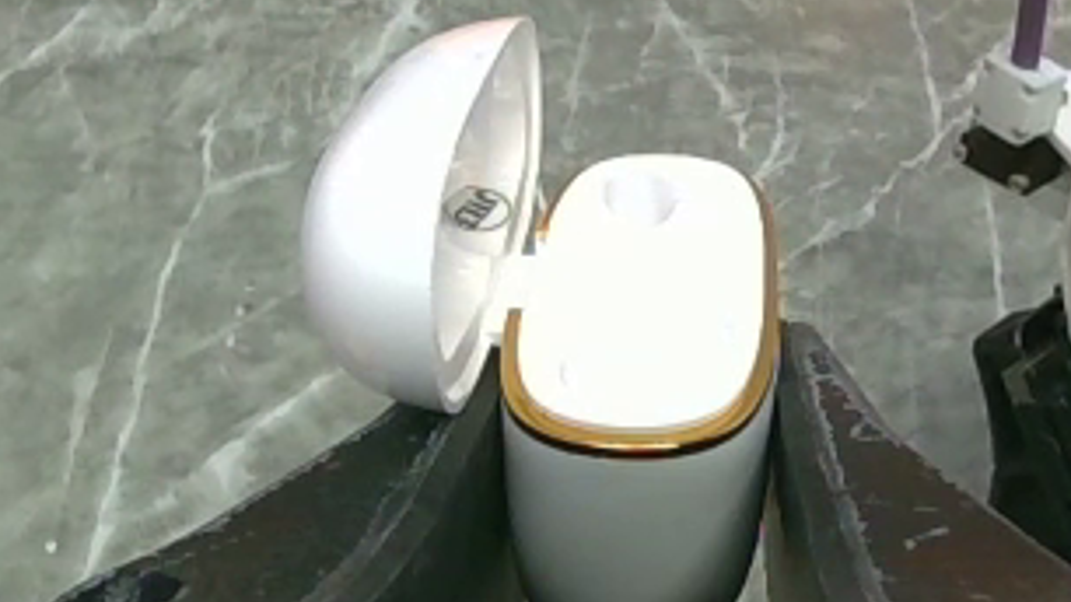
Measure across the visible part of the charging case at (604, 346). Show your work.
Actual size ~ 5.0 cm
Edge pixels: (389, 71), (755, 540)
Size in the image = sqrt((755 - 389)**2 + (540 - 71)**2) = 595 px
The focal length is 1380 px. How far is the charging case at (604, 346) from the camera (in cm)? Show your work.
Depth = focal length * actual size / size in the image = 1380 * 5.0 / 595 = 11.6 cm
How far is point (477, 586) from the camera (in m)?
0.10
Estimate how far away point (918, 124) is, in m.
0.59
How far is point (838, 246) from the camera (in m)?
0.52
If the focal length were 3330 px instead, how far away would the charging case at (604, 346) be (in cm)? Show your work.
Depth = focal length * actual size / size in the image = 3330 * 5.0 / 595 = 28.0 cm
